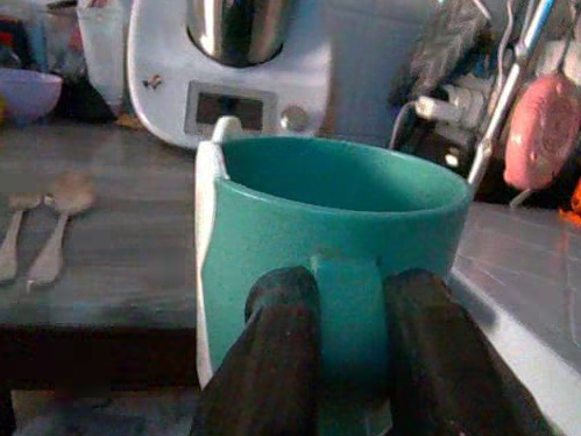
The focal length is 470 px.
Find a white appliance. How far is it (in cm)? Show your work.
Position in the image: (182, 91)
Opposite edges: (128, 67), (330, 67)
Apparent size = 330 - 128 = 202 px
Physical size ~ 28.7 cm
Depth = focal length * physical size / apparent size = 470 * 28.7 / 202 = 66.8 cm
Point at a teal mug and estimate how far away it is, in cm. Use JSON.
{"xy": [355, 213], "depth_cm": 10.1}
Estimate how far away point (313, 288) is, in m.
0.091
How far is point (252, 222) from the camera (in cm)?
10.8
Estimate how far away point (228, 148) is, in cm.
15.8
